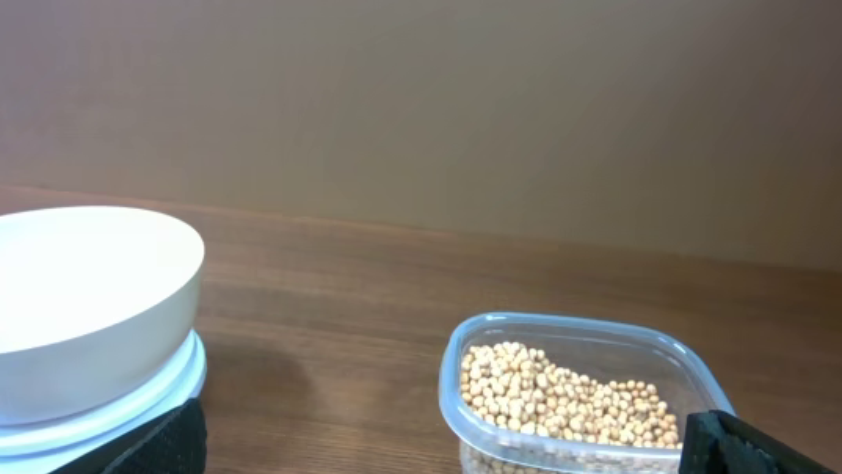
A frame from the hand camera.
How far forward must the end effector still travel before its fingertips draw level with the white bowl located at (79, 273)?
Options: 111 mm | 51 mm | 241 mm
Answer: 241 mm
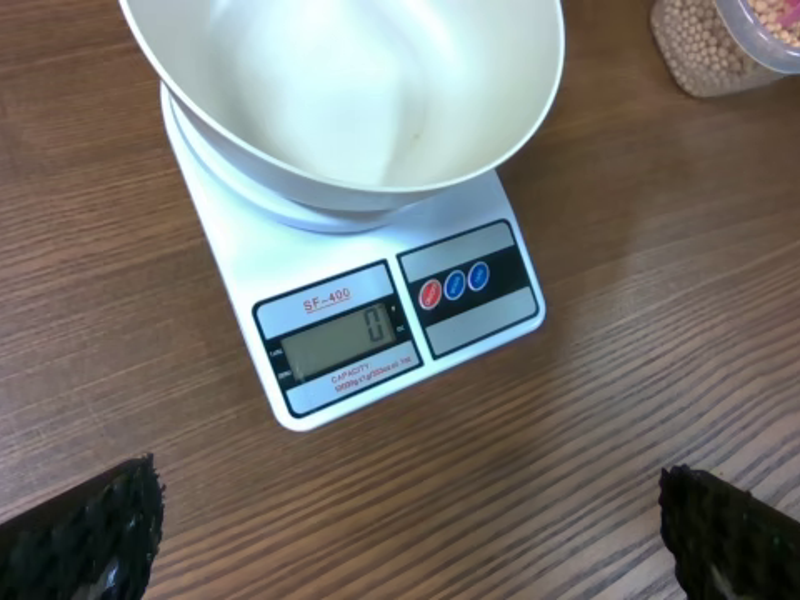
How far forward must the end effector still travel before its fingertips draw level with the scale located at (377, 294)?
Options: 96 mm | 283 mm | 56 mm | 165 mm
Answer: 165 mm
